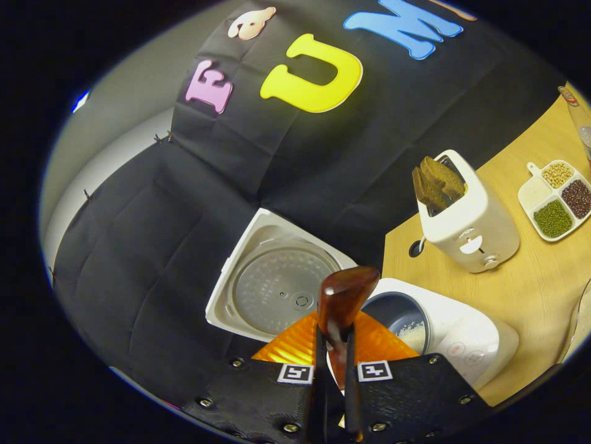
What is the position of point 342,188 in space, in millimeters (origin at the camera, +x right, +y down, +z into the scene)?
(176, -145, 726)

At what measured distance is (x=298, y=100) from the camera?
0.539 meters

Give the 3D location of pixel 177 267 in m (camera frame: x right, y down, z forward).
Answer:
(-0.601, 0.246, 0.832)

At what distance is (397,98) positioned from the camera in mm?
414

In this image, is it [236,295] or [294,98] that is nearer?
[236,295]

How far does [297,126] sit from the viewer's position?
2.032ft

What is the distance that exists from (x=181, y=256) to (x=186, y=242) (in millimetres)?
83

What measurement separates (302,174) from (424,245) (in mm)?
528

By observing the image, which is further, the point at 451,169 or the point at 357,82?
the point at 357,82

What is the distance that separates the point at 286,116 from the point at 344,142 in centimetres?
23.6

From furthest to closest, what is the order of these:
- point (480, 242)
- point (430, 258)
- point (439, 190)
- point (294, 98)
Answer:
point (294, 98), point (430, 258), point (439, 190), point (480, 242)

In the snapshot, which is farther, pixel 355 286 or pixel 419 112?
pixel 419 112

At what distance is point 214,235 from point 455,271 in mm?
979

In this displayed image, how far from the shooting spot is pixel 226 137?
784 mm

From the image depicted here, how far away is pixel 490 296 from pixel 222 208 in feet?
3.534

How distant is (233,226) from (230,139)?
0.472m

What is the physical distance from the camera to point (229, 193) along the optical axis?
38.10 inches

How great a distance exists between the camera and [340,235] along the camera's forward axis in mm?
898

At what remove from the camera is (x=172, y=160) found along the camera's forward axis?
0.917 m

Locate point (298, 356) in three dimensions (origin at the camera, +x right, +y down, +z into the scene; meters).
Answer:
(-0.002, 0.076, 0.078)

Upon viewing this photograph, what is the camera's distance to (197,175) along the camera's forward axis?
94.9cm

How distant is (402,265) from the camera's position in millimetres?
489

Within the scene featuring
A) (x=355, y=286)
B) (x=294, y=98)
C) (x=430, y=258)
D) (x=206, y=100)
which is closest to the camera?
(x=355, y=286)
